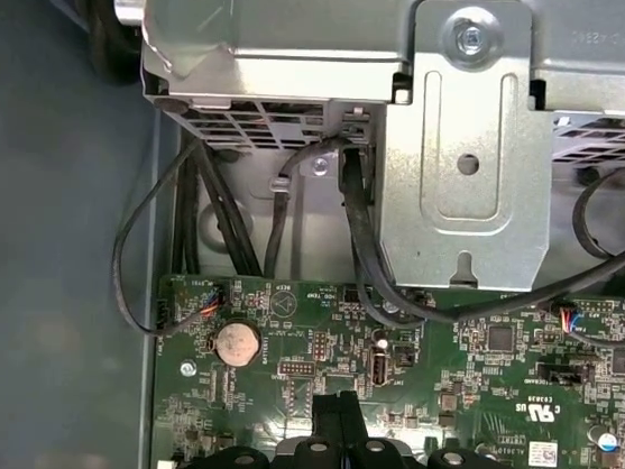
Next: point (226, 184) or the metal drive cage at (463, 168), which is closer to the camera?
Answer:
The metal drive cage at (463, 168).
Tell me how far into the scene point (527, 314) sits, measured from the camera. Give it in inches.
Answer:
8.2 inches.
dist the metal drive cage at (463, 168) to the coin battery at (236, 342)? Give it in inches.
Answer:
5.1 inches.
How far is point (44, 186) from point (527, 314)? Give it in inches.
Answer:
8.0 inches.
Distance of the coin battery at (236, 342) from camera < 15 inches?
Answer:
Yes.
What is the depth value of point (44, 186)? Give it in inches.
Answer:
5.0 inches.
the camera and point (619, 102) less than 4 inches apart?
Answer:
No.
